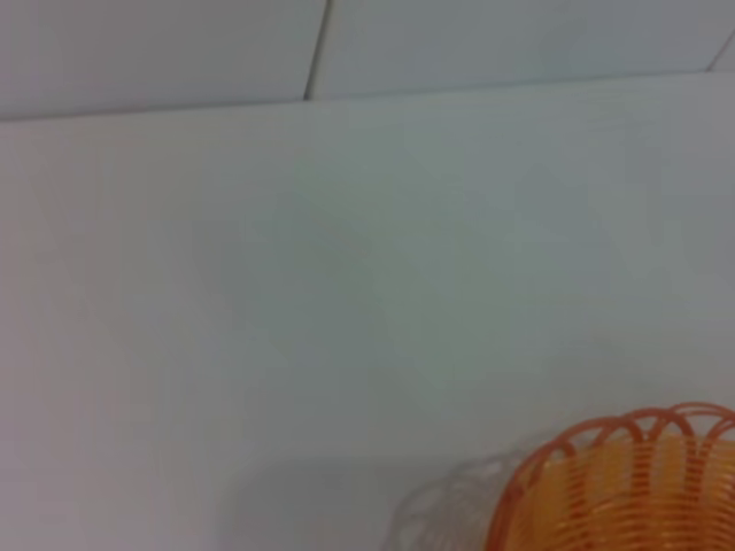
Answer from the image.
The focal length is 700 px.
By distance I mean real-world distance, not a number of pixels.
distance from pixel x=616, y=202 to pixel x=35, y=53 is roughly 13 inches
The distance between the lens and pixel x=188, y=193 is 14 inches.
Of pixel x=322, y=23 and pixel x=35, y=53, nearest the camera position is pixel x=35, y=53.
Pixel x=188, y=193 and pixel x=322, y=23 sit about 5 inches from each other.
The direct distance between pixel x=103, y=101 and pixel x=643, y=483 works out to 13 inches.
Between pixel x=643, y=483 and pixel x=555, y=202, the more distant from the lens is pixel x=555, y=202.
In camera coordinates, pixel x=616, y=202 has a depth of 17 inches.
